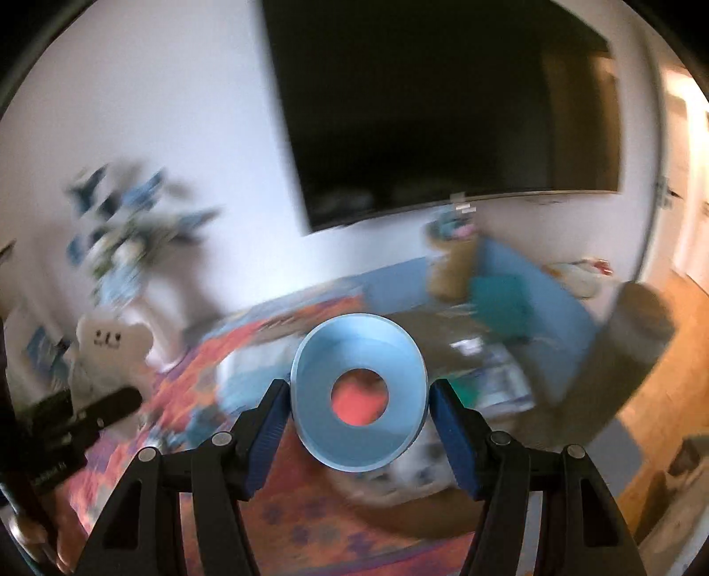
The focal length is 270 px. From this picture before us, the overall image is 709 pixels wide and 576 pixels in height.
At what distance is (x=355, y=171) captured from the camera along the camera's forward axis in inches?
14.03

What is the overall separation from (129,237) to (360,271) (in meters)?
0.47

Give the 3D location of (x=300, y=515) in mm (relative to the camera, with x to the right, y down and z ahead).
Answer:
(-61, 215, 228)

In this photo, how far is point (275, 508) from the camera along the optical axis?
0.769 feet

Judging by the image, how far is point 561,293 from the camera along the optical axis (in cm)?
33.0

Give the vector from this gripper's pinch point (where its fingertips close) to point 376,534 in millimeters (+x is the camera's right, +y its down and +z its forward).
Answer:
(17, 181, 75)

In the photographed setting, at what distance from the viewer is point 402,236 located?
1.809 feet

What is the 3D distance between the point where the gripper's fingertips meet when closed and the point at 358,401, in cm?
11.3

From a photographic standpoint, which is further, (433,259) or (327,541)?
(433,259)

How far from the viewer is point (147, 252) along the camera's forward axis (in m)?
0.35

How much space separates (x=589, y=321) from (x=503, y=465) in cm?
36.6

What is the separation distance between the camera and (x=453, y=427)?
0.284ft

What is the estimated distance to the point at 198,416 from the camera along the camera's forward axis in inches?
13.34

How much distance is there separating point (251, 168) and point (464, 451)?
0.48m

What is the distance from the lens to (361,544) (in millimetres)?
197

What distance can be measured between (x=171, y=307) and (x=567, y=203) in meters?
1.10

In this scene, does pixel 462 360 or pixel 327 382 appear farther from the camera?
pixel 462 360

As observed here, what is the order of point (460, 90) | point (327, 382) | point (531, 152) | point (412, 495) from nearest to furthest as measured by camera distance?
point (327, 382) < point (412, 495) < point (460, 90) < point (531, 152)

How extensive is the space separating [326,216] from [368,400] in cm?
27.7

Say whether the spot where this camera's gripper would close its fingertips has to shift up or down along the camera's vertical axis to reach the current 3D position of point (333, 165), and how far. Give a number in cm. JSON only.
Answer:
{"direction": "up", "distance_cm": 24.7}

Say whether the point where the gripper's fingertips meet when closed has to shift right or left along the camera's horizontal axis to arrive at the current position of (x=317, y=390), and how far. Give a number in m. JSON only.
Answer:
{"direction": "left", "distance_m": 0.020}

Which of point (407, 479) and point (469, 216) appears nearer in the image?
point (407, 479)

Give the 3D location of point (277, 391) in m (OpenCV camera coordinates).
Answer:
(-0.033, 0.031, 0.103)

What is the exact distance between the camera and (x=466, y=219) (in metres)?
0.40

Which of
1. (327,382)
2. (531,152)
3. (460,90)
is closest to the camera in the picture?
(327,382)

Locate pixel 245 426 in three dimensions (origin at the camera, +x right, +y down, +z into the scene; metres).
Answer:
(-0.038, 0.038, 0.081)

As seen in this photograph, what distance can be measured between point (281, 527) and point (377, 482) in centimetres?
12.8
